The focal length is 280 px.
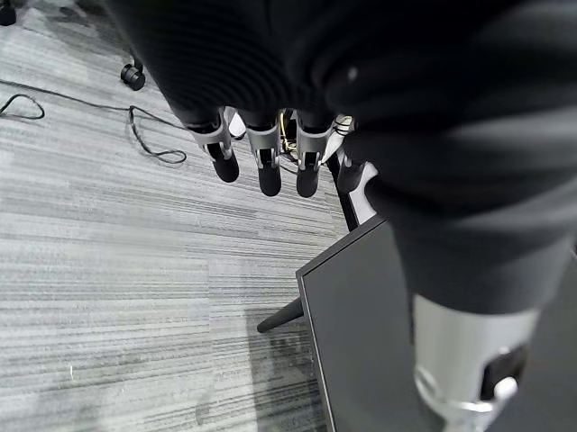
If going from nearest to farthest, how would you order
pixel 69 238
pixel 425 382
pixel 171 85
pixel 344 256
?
1. pixel 171 85
2. pixel 425 382
3. pixel 344 256
4. pixel 69 238

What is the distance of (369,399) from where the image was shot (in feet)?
1.115

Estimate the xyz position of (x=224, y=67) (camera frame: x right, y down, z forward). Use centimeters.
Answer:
(-1.5, -3.7, 6.3)

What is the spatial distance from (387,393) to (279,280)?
442mm

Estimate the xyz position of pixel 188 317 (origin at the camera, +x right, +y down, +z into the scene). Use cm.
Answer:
(-20.9, 16.9, 56.6)

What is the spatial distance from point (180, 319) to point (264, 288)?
0.208 meters

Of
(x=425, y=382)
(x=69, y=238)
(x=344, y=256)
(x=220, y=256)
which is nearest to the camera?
(x=425, y=382)

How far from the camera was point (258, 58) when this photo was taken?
60mm

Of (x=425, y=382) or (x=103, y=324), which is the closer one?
(x=425, y=382)

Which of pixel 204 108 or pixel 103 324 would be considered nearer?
pixel 204 108

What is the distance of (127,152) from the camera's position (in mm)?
682

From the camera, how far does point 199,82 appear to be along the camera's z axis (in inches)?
2.67

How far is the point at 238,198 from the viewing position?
2.585 feet

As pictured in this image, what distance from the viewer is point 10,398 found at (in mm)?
389

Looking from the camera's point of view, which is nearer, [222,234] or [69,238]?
[69,238]

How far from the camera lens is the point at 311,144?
120mm

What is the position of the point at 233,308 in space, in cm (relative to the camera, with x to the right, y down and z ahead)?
(-13.2, 16.8, 62.7)

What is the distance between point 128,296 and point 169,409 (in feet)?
0.690

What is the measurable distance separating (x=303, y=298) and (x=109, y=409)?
34.6 cm

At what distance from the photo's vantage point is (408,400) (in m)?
0.300

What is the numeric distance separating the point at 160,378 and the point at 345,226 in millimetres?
700

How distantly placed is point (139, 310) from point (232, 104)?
552 mm

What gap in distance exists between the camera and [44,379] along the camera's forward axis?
16.42 inches
